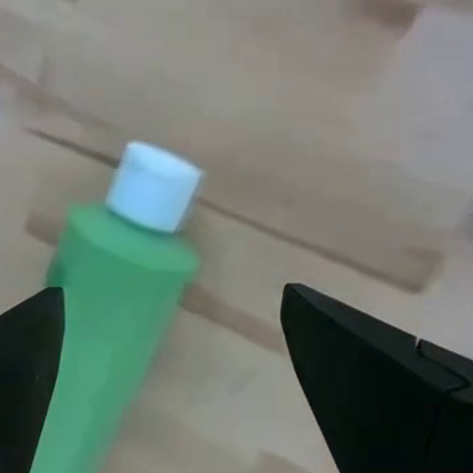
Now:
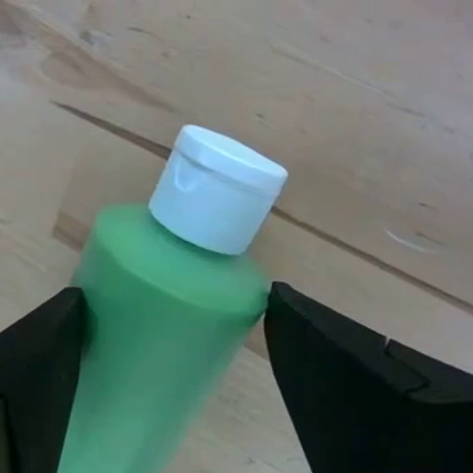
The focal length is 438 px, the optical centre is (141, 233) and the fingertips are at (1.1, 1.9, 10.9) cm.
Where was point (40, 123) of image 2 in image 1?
[11, 146]
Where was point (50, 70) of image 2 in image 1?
[18, 105]
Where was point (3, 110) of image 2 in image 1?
out of view
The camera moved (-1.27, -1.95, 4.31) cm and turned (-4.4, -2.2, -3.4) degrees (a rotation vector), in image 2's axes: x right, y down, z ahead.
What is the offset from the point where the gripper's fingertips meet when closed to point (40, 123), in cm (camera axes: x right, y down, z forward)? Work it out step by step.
Same point in image 1: (11, 146)
Lens distortion: small
With the camera's turn undone = (11, 146) rotated by (4.4, 2.2, 3.4) degrees = (33, 104)
Parallax in y = 104 - 123 = -19 px
Pixels from centre = 104 - 233 = -129 px
Depth = (focal length * move down - pixels from centre * move ahead) / parallax = (438 * (-1.95) - (-129) * 4.31) / (-19) = (-854.1 - (-555.99)) / (-19) = -298.11 / (-19) = 15.7 cm
Right of the camera = (x - centre x) * depth / focal length = (40 - 141) * 15.7 / 438 = -3.6 cm
Down from the camera = (y - centre y) * depth / focal length = (123 - 233) * 15.7 / 438 = -3.9 cm
From the fingertips = (right, down, depth) - fingertips = (-3.6, -3.9, 15.7) - (1.1, 1.9, 10.9) = (-4.7, -5.8, 4.8) cm
Is that point where the fingertips would close? no
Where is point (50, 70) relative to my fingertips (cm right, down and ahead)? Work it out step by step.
Same point in image 1: (18, 105)
Lens distortion: small
With the camera's turn undone = (18, 105) rotated by (4.4, 2.2, 3.4) degrees = (42, 62)
Parallax in x = 42 - 50 = -8 px, too small to triangulate
Estimated depth ~ 14.2 cm
Right of the camera = (x - centre x) * depth / focal length = (50 - 141) * 14.2 / 438 = -3.0 cm
Down from the camera = (y - centre y) * depth / focal length = (70 - 233) * 14.2 / 438 = -5.3 cm
From the fingertips = (right, down, depth) - fingertips = (-3.0, -5.3, 14.2) - (1.1, 1.9, 10.9) = (-4.1, -7.2, 3.3) cm
Is that point where the fingertips would close? no
